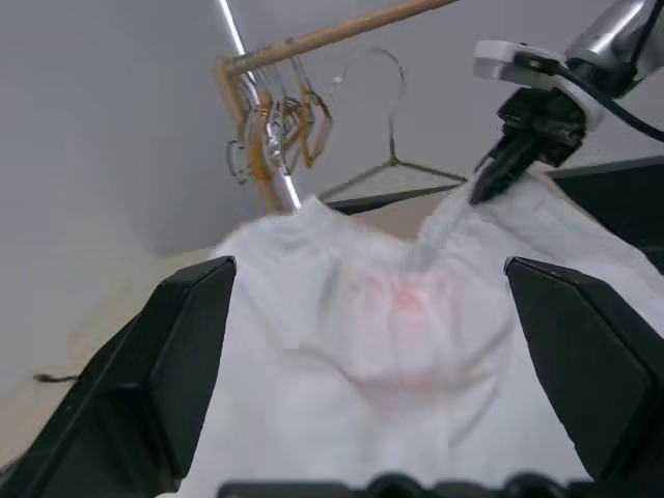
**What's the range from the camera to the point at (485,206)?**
34.9 centimeters

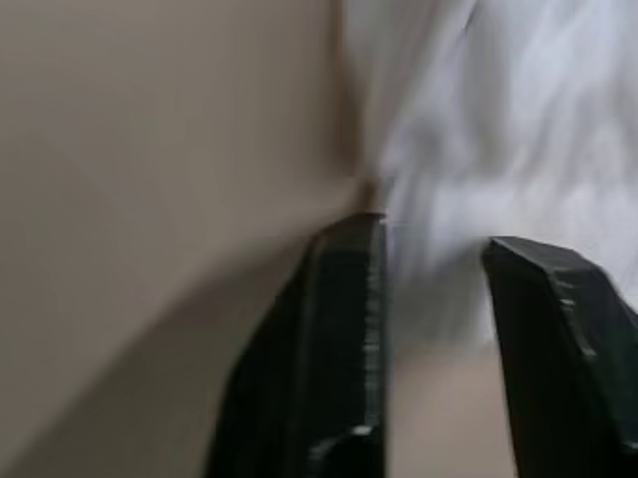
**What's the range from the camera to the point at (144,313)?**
9.8 centimeters

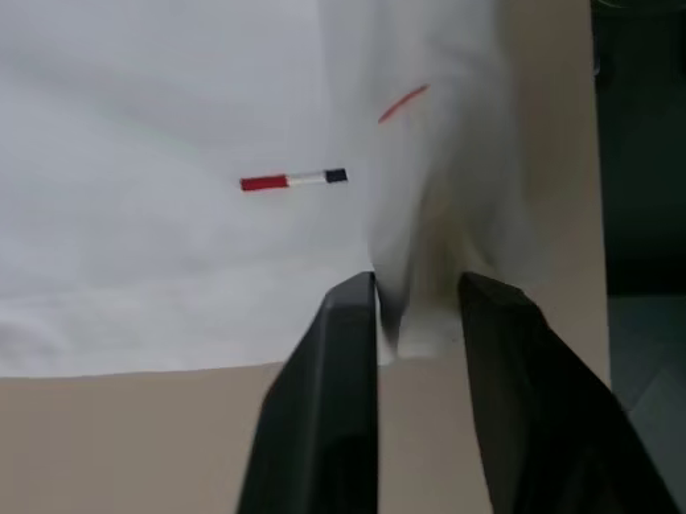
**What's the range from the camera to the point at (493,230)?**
10.4 centimeters

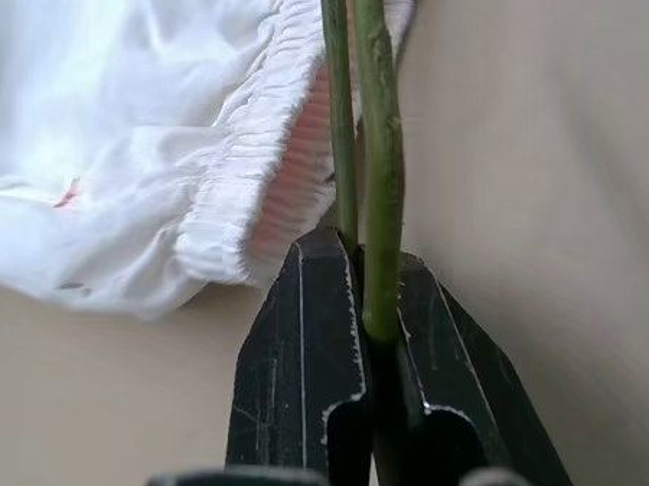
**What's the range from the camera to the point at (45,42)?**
21.8 centimeters

